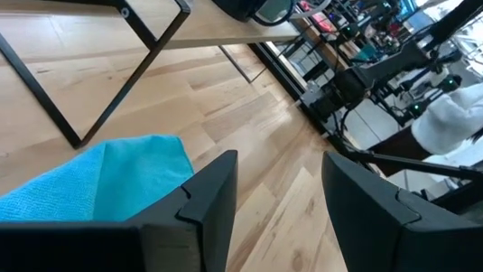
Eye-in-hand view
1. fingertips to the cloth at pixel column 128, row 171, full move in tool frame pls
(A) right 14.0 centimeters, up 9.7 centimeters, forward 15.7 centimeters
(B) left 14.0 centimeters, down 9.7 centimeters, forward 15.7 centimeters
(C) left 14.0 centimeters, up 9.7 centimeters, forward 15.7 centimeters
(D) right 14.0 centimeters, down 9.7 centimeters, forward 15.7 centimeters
B
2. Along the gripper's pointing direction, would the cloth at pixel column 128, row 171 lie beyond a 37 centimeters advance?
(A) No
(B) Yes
A
